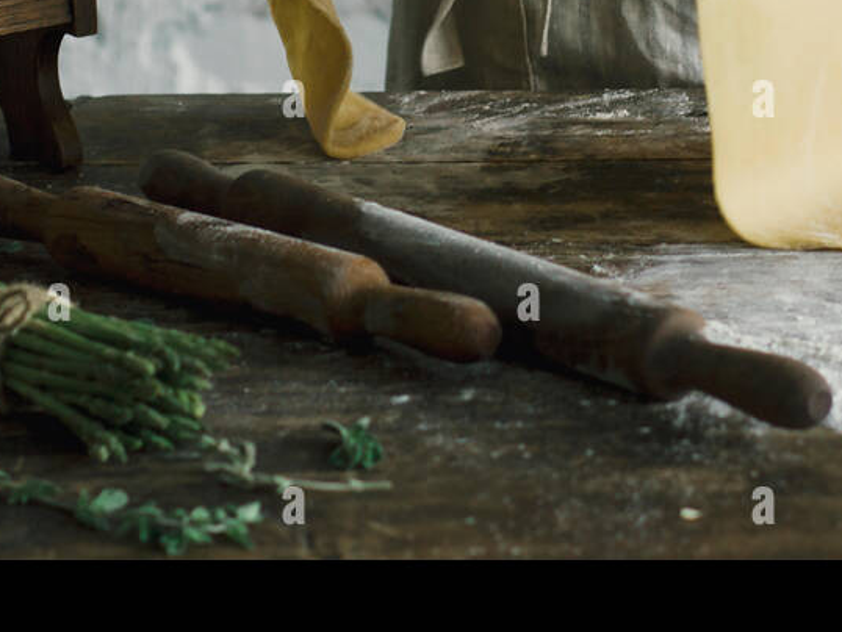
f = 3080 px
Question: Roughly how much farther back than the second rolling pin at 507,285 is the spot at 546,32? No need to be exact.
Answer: 0.5 metres

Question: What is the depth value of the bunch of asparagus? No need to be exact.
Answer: 1.4 metres

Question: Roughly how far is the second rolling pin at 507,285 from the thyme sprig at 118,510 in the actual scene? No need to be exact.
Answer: 0.2 metres

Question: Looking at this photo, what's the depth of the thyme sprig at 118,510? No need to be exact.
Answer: 1.3 metres

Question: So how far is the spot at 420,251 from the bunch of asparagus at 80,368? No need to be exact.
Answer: 0.2 metres

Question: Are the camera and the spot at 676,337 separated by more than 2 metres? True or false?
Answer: false

